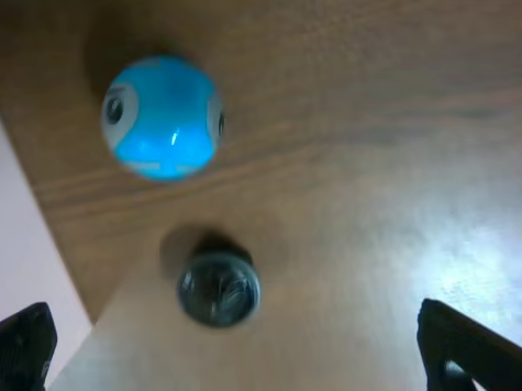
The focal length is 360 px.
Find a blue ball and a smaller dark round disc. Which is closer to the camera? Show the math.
Blue ball: at (162, 116), depth ≈ 15.6 cm
Smaller dark round disc: at (220, 288), depth ≈ 21.3 cm
Depths: 15.6 < 21.3
Closer to the camera: blue ball
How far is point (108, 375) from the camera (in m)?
0.269
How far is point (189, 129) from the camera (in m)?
0.161
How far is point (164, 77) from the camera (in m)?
0.158
